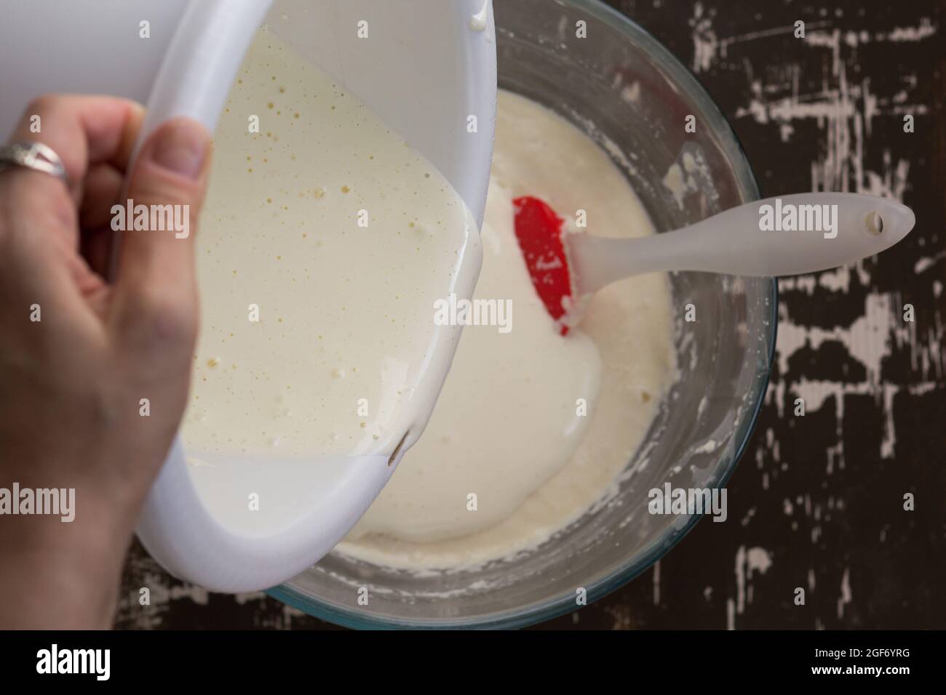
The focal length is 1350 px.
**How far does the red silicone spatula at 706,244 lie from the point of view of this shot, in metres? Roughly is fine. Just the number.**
0.63

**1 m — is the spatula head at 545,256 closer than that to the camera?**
yes

